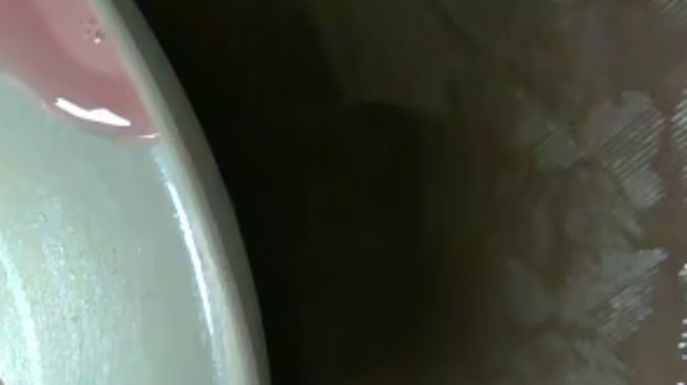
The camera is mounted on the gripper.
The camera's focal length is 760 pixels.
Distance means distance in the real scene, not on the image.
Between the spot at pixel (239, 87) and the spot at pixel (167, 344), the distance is 0.034 m.
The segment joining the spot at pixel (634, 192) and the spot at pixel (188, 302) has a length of 0.051 m.
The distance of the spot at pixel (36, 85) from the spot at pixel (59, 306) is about 0.030 m.
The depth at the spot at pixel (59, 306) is 0.097 m.
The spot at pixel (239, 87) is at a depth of 0.084 m.
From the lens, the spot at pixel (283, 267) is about 0.090 m away.
